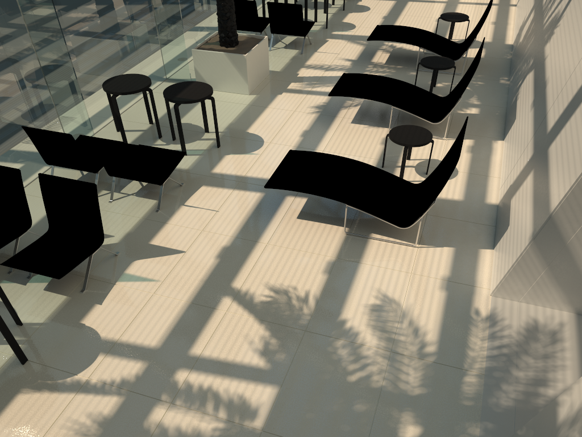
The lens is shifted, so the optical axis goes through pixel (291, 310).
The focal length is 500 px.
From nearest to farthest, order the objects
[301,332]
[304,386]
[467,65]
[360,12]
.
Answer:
[304,386] → [301,332] → [467,65] → [360,12]

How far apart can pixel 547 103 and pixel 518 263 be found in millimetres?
2376

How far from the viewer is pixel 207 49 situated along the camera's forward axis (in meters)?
8.38

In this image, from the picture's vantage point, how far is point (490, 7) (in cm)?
819

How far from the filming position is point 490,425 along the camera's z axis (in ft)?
13.0

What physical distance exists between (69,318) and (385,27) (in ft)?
27.4

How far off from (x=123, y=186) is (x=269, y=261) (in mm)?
2528

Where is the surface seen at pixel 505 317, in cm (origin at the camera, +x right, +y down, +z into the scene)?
(208, 7, 480)

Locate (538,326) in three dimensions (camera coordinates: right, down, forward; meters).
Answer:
(2.35, 0.15, 4.71)

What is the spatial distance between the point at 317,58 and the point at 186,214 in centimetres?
553

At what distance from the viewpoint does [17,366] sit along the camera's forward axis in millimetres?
4464

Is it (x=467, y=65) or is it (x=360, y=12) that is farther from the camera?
(x=360, y=12)

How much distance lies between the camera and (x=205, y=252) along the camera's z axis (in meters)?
5.56

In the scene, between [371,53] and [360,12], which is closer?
[371,53]

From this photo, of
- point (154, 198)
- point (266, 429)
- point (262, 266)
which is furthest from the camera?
point (154, 198)

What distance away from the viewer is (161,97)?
28.1 ft

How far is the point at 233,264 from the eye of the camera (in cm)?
541

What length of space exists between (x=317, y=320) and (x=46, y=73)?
16.2 feet

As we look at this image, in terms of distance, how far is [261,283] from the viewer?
5194mm

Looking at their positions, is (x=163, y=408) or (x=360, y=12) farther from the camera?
(x=360, y=12)

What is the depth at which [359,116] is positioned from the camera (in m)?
7.92

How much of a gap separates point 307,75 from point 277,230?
15.6ft

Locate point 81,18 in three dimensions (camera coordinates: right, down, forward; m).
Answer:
(-2.90, -4.04, 6.85)
